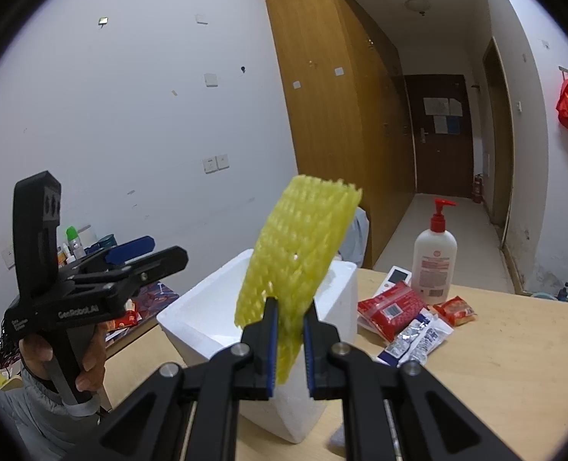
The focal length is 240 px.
How far is point (x=271, y=165) from where the picture was taken?
Roughly 1627 millimetres.
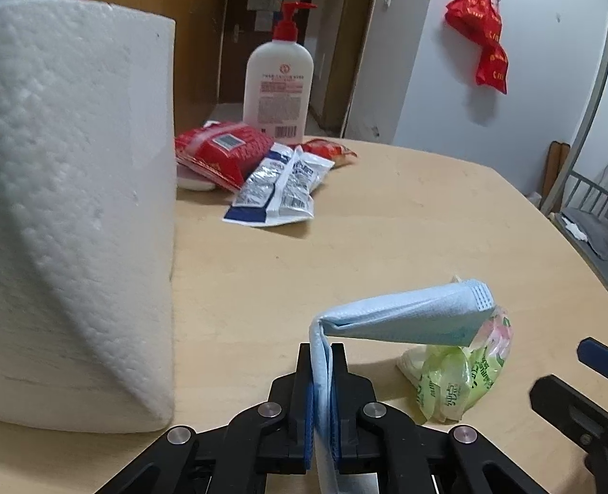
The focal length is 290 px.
How far is point (x=517, y=188) from where the picture was taken?
Roughly 1791 millimetres.
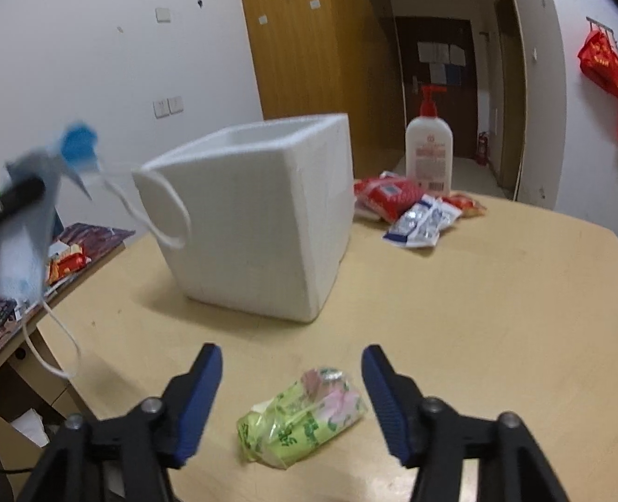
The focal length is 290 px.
How far is point (x=149, y=257) from where the picture was taken?
Roughly 417 millimetres.
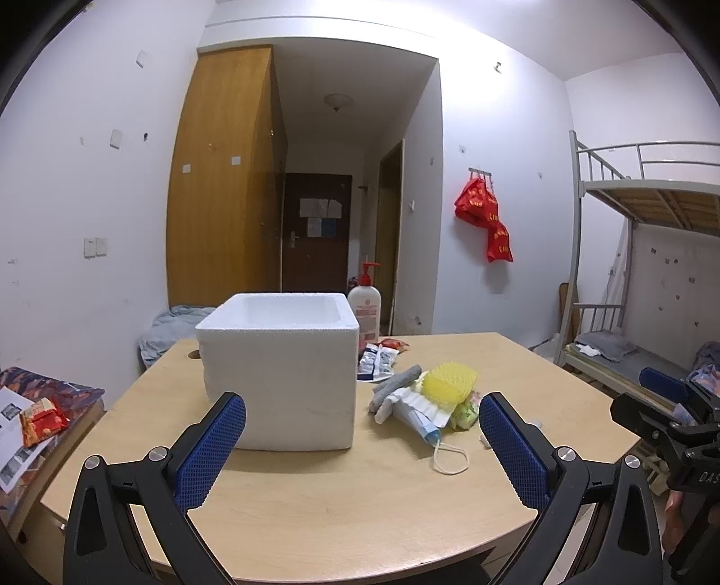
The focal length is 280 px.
How far is point (x=445, y=469) from where the picture was taken?
Roughly 279 millimetres.
